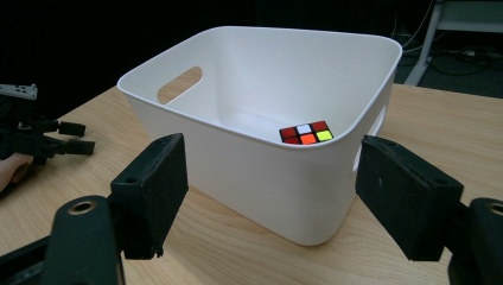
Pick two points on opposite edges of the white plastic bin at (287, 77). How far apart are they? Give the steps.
Real size ~ 22.1 cm
Edge pixels: (214, 198), (277, 29)
Size in the image = sqrt((277 - 214)**2 + (198 - 29)**2) = 180 px
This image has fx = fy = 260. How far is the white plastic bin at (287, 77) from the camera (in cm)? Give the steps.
Depth = focal length * real size / size in the image = 260 * 22.1 / 180 = 31.9 cm
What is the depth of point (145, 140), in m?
0.447
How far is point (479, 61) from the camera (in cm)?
159.8
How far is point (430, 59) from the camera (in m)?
1.666
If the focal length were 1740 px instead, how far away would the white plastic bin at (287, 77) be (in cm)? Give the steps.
Depth = focal length * real size / size in the image = 1740 * 22.1 / 180 = 213.6 cm
